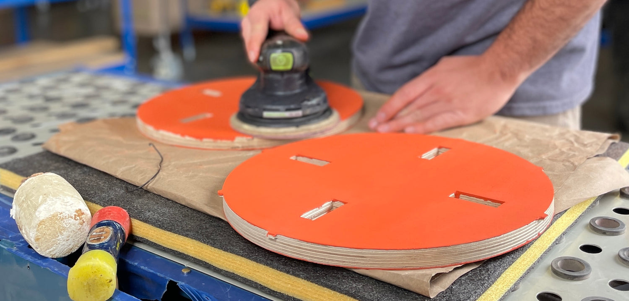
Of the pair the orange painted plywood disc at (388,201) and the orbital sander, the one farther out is the orbital sander.
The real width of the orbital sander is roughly 160 millimetres.
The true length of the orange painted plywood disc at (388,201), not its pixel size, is 399 millimetres.
